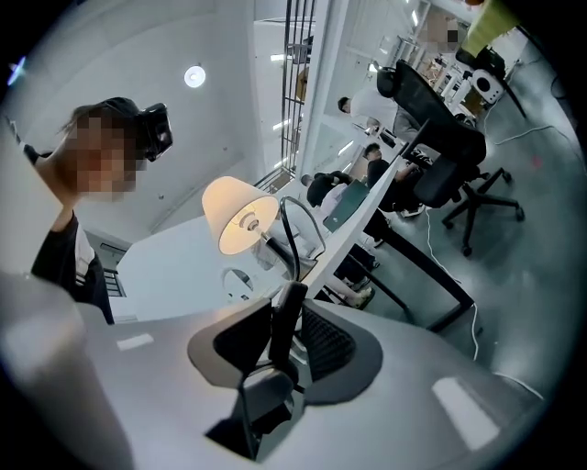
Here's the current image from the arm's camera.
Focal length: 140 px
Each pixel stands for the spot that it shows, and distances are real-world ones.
Q1. how far apart point (190, 280) and point (203, 162)
A1. 475 cm

Q2. Check: point (274, 206) nearer than 71 cm to camera? True or false?
A2. True

Q3. What distance separates point (284, 162) from the camera?
A3. 493 cm

Q4. What's the distance from my viewpoint to point (198, 198)?
A4. 567 cm

